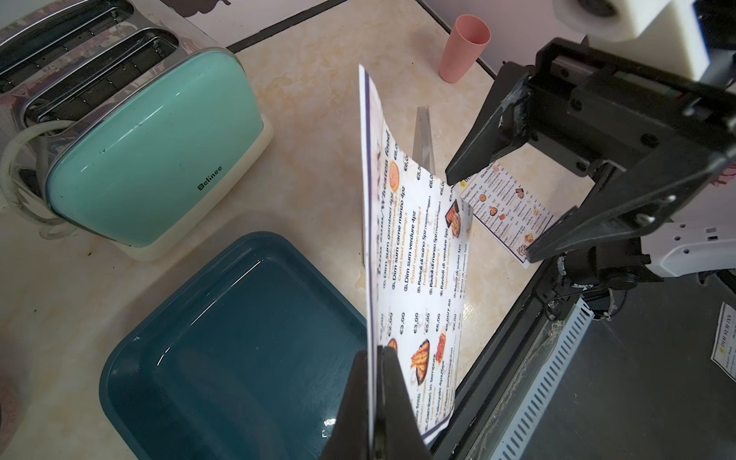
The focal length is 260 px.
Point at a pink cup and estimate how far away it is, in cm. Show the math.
Pixel: (469, 39)
Opposite edges: (446, 42), (478, 57)
Span in pixels = √((478 − 446)² + (57 − 42)²) = 35 px
True span ≈ 7.2 cm
Distance = focal length × true span ÷ span in pixels = 260 × 7.2 ÷ 35 = 53.5 cm
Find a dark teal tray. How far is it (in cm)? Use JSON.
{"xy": [223, 380], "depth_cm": 35.2}
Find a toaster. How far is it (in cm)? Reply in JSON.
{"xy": [165, 133], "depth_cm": 27.8}
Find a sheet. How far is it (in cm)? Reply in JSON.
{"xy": [418, 217], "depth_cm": 14.5}
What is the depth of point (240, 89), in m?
0.338
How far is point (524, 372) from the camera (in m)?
0.442
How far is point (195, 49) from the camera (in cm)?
28.3
